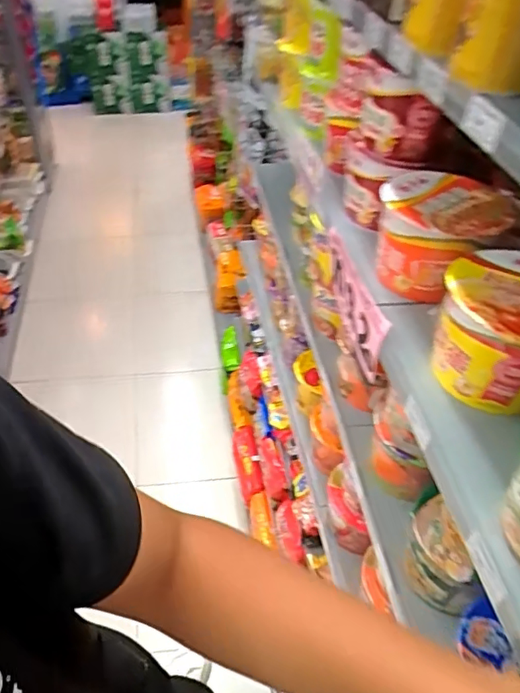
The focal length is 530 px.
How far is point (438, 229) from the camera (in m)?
0.605
